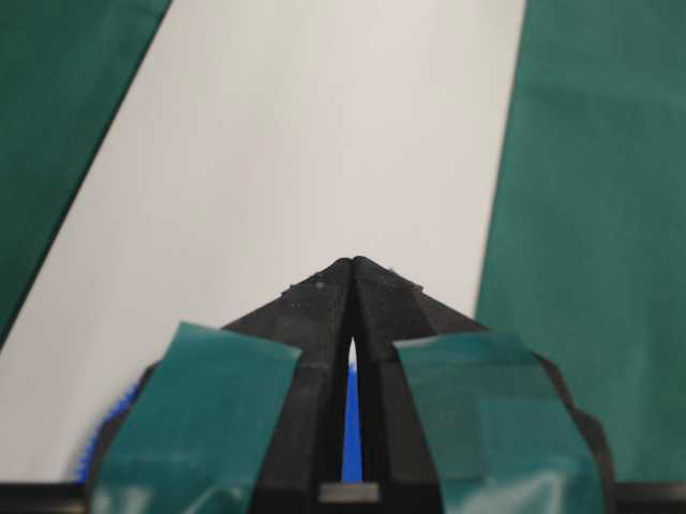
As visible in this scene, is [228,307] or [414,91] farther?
[414,91]

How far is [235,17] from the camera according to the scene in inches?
17.24

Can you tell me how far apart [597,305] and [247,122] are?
21.7cm

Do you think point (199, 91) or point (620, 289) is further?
point (199, 91)

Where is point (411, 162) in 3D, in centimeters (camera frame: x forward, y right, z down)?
(38.2, 4.5, -5.1)

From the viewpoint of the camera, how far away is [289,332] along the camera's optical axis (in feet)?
0.32

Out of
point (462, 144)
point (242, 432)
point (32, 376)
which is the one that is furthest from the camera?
point (462, 144)

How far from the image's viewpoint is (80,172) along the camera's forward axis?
38.0 cm

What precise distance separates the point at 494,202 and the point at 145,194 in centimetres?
19.1

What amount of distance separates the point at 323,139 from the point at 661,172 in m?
0.19

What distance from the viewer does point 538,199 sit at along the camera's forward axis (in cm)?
37.2

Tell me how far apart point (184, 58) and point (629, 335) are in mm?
300

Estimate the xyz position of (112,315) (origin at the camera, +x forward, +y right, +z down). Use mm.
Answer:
(339, -109, 31)

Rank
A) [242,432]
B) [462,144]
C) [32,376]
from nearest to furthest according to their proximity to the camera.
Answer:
[242,432]
[32,376]
[462,144]

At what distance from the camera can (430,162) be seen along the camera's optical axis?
0.38 m

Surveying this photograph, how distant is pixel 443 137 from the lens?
390 millimetres

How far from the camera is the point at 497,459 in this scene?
6.7 centimetres

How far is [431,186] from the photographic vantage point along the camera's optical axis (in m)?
0.37

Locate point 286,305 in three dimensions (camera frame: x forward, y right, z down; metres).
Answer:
(0.110, -0.007, 0.009)

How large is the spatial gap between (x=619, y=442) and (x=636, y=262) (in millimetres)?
97

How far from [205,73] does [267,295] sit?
15.7 centimetres

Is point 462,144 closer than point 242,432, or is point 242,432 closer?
point 242,432

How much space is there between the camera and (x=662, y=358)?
330 mm
